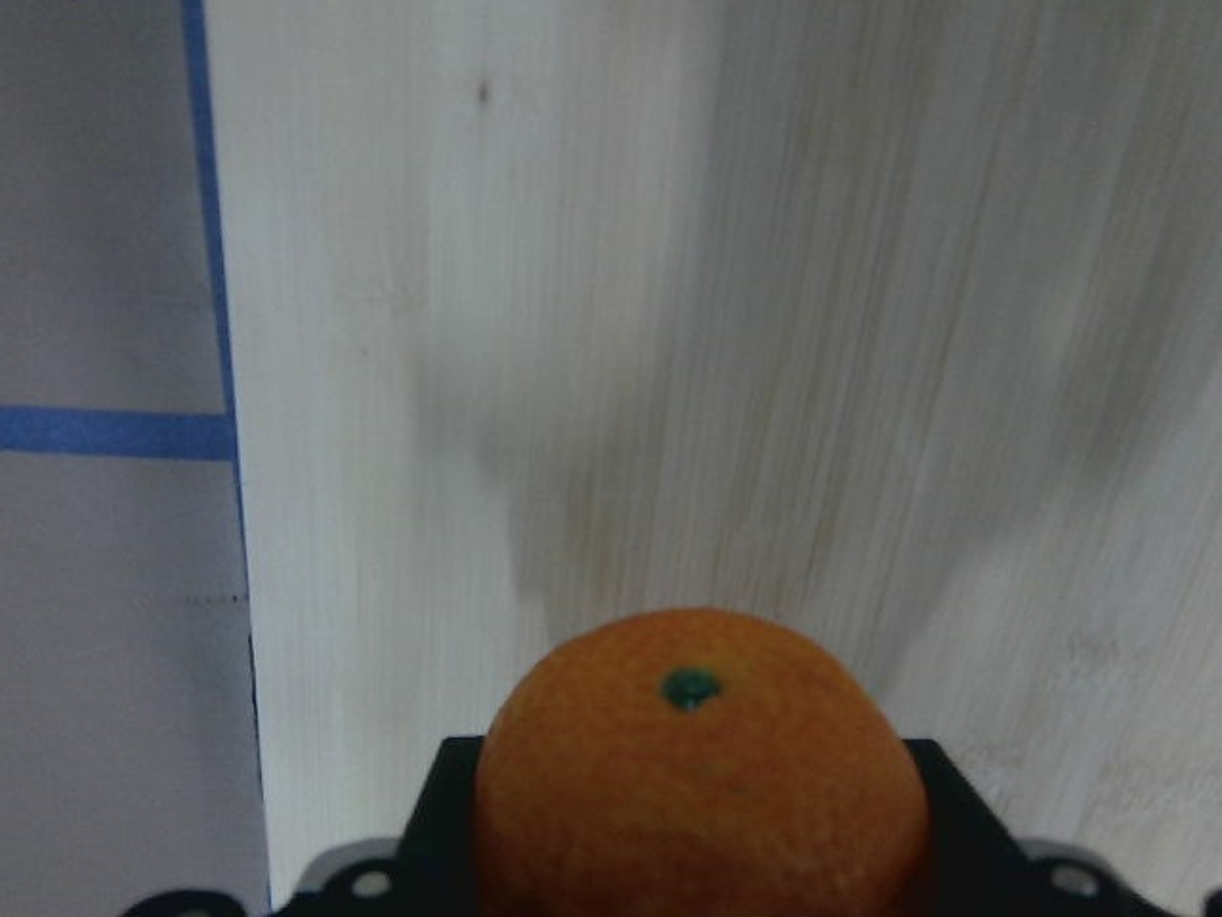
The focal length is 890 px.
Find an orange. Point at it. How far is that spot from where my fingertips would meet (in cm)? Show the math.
Where the fingertips would meet: at (684, 779), depth ≈ 16.0 cm
Orange: at (690, 763), depth ≈ 11.5 cm
Ahead = object depth − fingertip depth = 11.5 − 16.0 = -4.5 cm
Right of the fingertips ≈ -0.3 cm
Down from the fingertips ≈ -1.8 cm
Straight-line distance = √(ahead² + right² + down²) = √((-4.5)² + (-0.3)² + (-1.8)²) = 4.9 cm
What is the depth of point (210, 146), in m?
0.156
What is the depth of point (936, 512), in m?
0.173
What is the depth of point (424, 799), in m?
0.129
